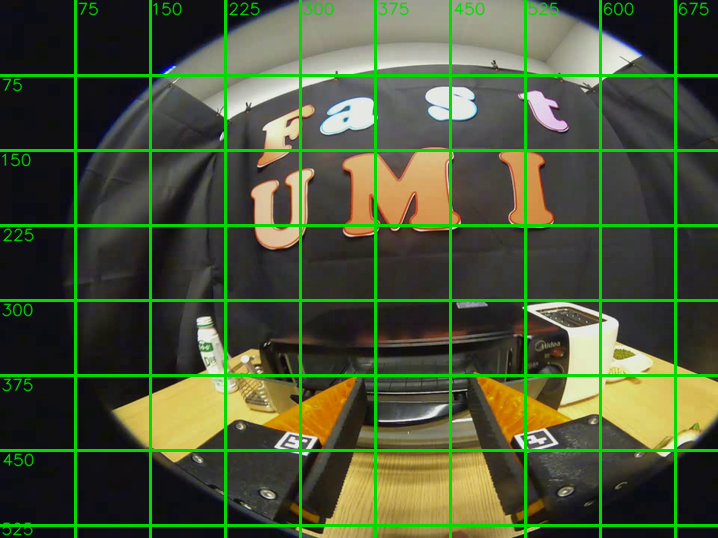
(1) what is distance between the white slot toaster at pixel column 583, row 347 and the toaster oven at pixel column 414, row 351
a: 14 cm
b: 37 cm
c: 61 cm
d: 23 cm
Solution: d
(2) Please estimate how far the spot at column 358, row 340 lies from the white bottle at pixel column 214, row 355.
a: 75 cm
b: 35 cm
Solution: b
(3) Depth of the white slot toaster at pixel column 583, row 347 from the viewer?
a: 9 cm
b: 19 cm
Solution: b
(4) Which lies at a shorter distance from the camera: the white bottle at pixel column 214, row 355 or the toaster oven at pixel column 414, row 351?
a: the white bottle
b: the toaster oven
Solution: b
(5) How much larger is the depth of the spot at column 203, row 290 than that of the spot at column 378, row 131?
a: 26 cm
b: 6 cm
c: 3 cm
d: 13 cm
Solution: d
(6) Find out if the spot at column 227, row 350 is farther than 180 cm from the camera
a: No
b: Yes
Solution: a
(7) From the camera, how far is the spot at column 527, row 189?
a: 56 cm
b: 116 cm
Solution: a
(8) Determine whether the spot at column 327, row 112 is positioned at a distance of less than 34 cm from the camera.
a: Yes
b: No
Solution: b
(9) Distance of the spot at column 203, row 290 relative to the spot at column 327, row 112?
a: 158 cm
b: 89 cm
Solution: b
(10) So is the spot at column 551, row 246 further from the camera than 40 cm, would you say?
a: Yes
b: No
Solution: a
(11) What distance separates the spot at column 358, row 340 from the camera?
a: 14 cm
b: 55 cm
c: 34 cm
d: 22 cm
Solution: d
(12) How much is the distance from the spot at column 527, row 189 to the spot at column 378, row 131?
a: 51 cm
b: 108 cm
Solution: a
